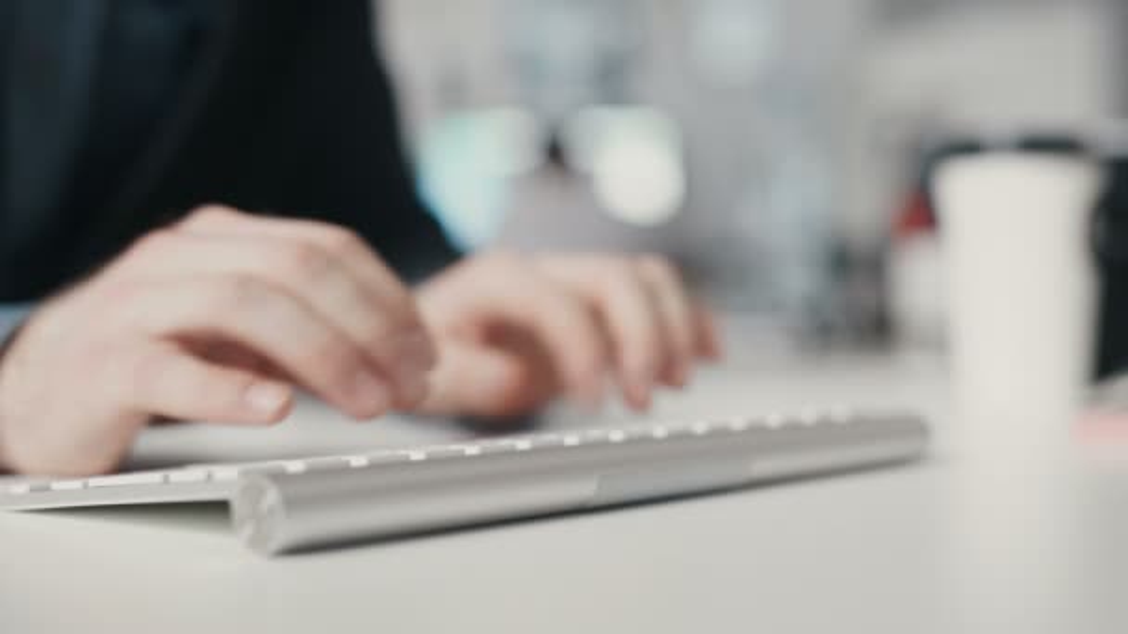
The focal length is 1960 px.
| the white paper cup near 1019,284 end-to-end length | 11.5 centimeters |
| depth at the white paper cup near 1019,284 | 79.0 centimeters |
